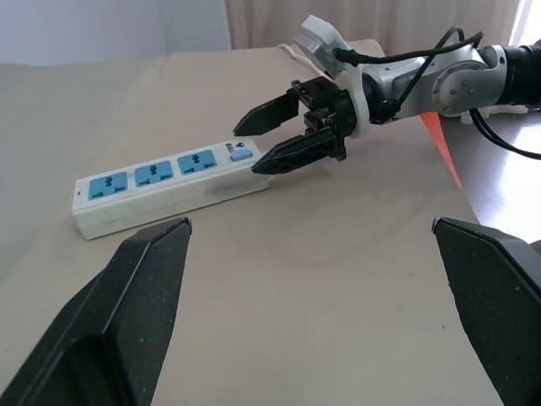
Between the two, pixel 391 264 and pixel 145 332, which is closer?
pixel 145 332

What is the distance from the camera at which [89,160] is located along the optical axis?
0.41 meters

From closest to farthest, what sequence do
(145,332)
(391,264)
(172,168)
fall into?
(145,332), (391,264), (172,168)

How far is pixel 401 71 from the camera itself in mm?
326

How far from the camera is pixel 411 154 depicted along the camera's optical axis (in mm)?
367

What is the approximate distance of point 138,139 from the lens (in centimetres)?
44.2

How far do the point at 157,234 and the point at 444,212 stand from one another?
276mm

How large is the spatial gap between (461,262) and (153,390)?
7.6 centimetres

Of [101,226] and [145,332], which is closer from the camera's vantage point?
[145,332]

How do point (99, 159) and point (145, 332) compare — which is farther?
point (99, 159)

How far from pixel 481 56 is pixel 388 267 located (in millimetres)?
220

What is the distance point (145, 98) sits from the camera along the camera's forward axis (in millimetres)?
539

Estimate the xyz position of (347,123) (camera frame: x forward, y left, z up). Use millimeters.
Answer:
(317, -66, 69)

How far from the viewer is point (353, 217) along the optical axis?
0.31 m

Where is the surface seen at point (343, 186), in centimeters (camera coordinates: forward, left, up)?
(33.8, -6.7, 1.5)

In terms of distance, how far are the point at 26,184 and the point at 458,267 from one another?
0.42m

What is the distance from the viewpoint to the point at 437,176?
1.101 feet

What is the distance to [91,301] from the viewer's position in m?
0.06

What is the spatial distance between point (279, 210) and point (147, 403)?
25.4cm

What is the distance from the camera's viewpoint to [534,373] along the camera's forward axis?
0.207 ft

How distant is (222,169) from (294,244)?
0.315 ft

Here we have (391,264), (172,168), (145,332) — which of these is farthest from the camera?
(172,168)

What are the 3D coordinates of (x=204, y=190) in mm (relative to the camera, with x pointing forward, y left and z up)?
(329, 58, 11)
